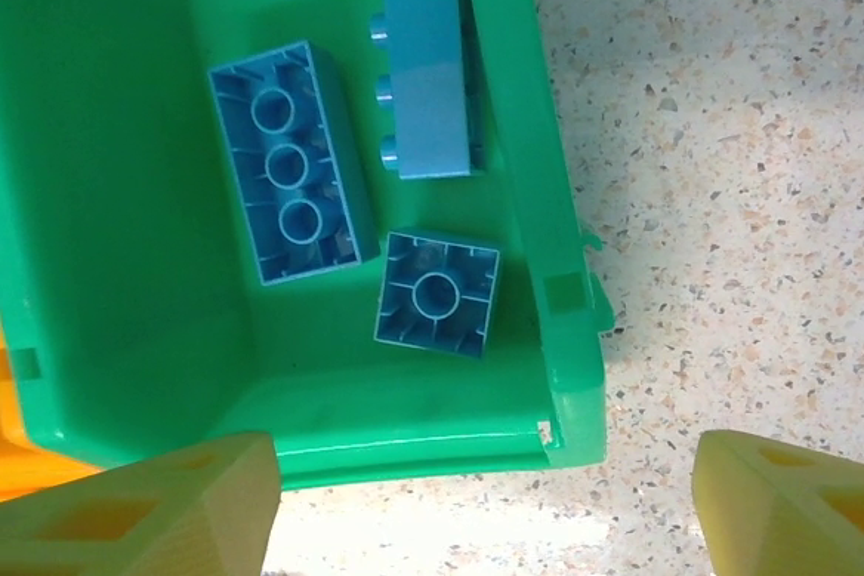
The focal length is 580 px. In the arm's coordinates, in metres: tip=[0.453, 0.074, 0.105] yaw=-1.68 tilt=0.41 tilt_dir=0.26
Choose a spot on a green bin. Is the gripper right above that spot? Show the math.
Green bin: pixel (135, 179)
Where the gripper would land: (526, 337)
Error right in the image ≈ -0.099 m
Error up in the image ≈ 0.049 m
Image right, in the arm's axes = (cos(yaw), sin(yaw)) = (cos(-1.68), sin(-1.68)) = (-0.109, -0.994)
Image up, in the arm's axes = (-sin(yaw), cos(yaw)) = (0.994, -0.109)
Move = error right · image right + error up · image up = -0.099 · (-0.109, -0.994) + 0.049 · (0.994, -0.109) = (0.059, 0.093) m
New position = tip + move = (0.453, 0.074) + (0.059, 0.093) = (0.512, 0.167) m
Length of the move = √(0.059² + 0.093²) = 0.110 m
Lined up (within 0.02 m)? 0.110 ≥ 0.02, so no
